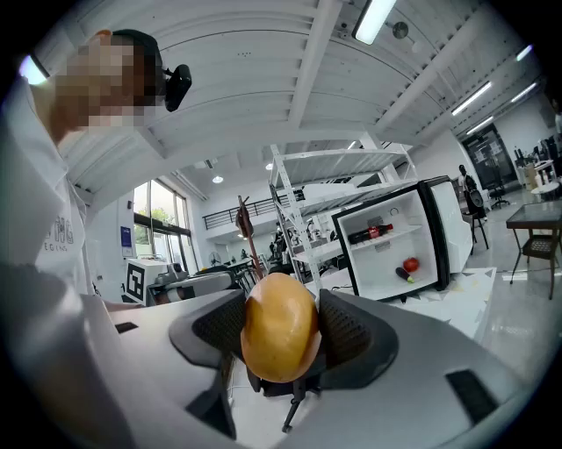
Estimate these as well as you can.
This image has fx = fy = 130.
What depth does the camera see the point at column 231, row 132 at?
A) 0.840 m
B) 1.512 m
B) 1.512 m
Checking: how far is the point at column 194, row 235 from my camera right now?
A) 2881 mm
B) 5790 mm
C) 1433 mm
B) 5790 mm
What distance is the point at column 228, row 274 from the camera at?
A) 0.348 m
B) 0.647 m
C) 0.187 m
C) 0.187 m
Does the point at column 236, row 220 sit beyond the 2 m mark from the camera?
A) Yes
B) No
B) No
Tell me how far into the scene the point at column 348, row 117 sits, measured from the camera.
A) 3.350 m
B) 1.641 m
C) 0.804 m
B) 1.641 m
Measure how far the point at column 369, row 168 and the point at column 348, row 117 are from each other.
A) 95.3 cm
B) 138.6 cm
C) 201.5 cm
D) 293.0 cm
A) 95.3 cm
